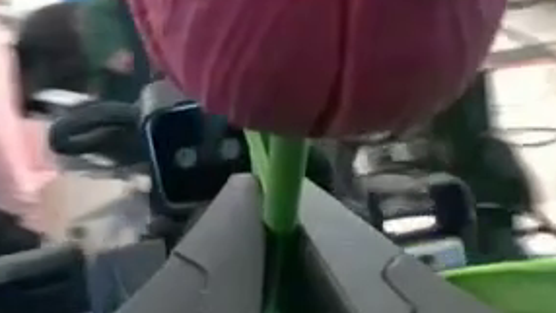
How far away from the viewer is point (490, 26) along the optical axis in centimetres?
8.5

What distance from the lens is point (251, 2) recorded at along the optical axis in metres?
0.07

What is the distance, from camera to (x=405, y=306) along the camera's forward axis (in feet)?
0.22

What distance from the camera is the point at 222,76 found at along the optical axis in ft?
0.26

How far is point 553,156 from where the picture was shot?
314.9 cm

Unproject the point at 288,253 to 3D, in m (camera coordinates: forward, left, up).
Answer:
(0.089, -0.001, -0.013)

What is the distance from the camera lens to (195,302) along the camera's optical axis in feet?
0.21

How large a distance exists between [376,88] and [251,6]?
1.9 centimetres

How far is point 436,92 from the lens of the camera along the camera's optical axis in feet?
0.28

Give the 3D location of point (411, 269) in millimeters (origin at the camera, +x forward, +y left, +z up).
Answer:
(75, -15, -13)

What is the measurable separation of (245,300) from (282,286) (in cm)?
2.6

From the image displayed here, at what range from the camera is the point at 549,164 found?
10.013 feet

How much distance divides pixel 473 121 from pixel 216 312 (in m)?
0.65

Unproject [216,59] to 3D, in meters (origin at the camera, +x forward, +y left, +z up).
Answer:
(0.079, 0.008, 0.012)

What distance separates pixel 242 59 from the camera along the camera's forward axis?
0.08m
